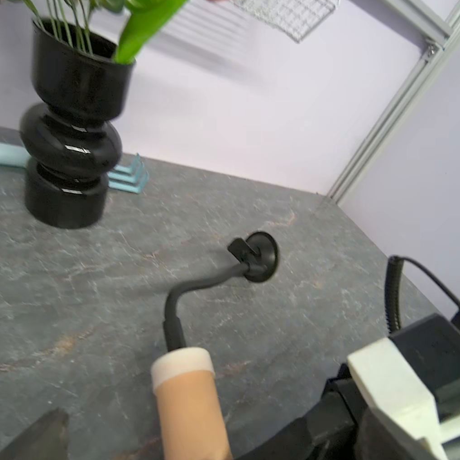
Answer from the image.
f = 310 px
Operator: Which direction and how far sideways to align the fingertips with the black ribbed vase seen at (71, 141)?
[A] left 0.135 meters
[B] right 0.135 meters
Robot: A
Operator: What distance along the pointing axis separates the jaws from the black ribbed vase seen at (71, 141)?
[A] 0.259 meters
[B] 0.183 meters
Robot: A
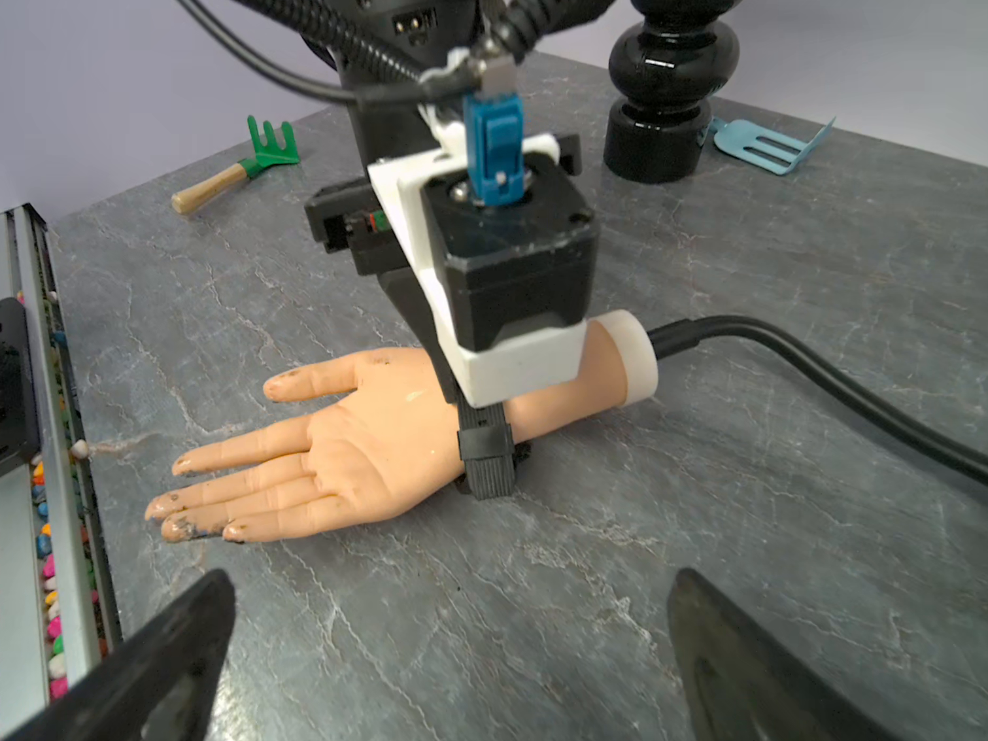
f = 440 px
Operator: Which direction and how far sideways to align the fingertips with the black vase seen at (676, 55)?
[A] left 0.183 meters
[B] right 0.183 meters
Robot: B
Operator: What distance along the pointing axis separates the jaws from the black vase seen at (676, 55)?
[A] 0.176 meters
[B] 0.086 meters
[C] 0.358 meters
Robot: C
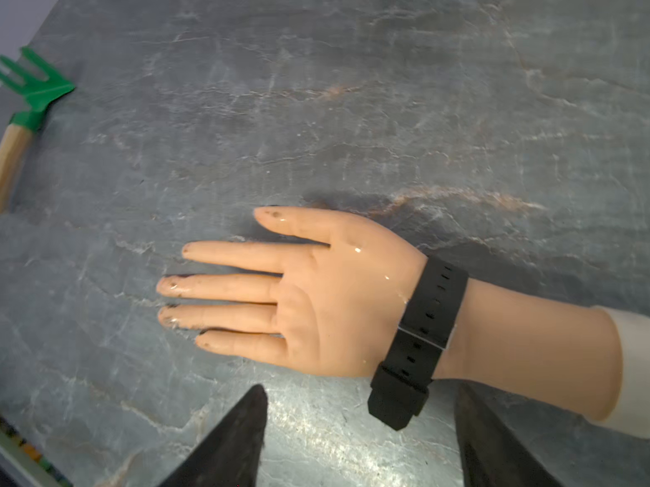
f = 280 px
Operator: Which direction and how far sideways to align the fingertips with the black watch seen at (401, 379)?
Robot: right 0.019 meters
Operator: What distance along the pointing axis separates the jaws from the black watch seen at (401, 379)?
[A] 0.025 meters
[B] 0.094 meters
[C] 0.048 meters
[D] 0.013 meters
Robot: A
